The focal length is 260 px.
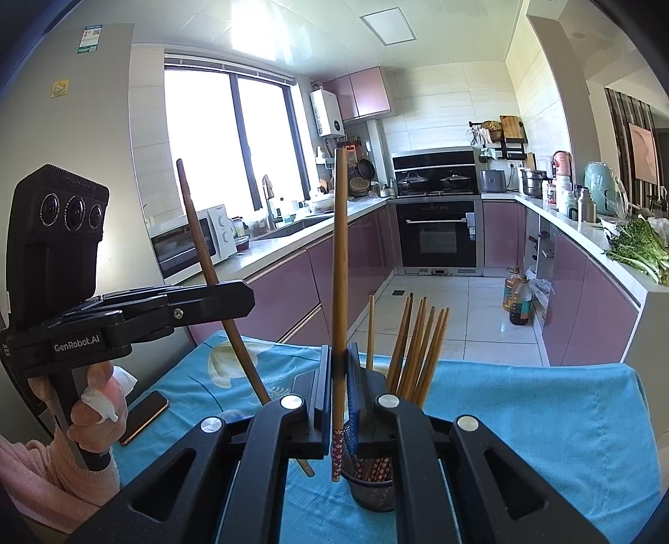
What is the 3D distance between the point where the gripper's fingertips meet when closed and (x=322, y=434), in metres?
0.059

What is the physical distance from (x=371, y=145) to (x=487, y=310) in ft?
6.900

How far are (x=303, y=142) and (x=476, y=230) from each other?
70.75 inches

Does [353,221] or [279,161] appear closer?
[353,221]

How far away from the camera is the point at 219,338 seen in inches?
22.97

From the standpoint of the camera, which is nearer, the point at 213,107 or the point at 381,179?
the point at 213,107

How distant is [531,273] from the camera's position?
1442 mm

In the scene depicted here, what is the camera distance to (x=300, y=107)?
78.69 inches

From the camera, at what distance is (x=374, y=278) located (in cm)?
210.0

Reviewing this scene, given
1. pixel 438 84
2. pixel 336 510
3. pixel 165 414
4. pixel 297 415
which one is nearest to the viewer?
pixel 297 415

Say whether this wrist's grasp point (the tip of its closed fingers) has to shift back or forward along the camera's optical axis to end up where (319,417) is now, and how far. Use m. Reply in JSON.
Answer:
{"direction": "back", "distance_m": 0.053}

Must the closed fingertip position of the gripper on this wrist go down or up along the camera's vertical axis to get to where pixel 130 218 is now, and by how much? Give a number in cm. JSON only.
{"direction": "up", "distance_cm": 20.4}

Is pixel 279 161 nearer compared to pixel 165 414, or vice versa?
pixel 165 414

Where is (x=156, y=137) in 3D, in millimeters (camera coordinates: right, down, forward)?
(-928, -788, 906)

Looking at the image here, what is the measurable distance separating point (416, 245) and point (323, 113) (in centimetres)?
159.0

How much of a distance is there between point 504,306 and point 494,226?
74.5cm

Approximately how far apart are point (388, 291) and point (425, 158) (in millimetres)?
1431

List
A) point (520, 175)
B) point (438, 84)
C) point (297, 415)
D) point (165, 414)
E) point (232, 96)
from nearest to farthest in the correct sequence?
point (297, 415) < point (165, 414) < point (232, 96) < point (520, 175) < point (438, 84)

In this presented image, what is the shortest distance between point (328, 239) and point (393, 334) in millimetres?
777

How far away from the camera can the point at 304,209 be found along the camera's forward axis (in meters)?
2.085

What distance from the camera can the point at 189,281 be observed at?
893 millimetres

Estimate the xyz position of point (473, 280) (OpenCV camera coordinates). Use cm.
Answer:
(126.5, -8.4, 213.6)

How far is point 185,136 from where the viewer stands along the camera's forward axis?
3.904 ft

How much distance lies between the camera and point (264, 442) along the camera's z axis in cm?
6.1

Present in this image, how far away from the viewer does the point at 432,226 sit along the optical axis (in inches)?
86.45

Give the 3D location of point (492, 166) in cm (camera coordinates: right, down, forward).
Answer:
(159.3, -125.7, 204.5)

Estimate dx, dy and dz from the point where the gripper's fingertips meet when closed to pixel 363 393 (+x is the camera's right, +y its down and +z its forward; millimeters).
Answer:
(8, 0, -43)
